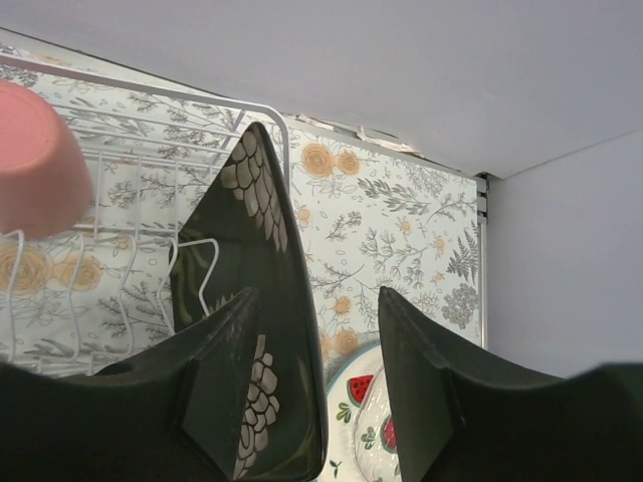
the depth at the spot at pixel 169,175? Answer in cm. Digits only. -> 36.3
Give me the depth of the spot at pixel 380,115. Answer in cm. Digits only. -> 46.4
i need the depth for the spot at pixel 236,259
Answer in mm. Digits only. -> 252
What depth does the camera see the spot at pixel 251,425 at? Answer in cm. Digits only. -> 22.6
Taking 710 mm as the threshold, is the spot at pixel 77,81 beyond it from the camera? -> no
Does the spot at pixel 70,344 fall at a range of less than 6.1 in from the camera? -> no
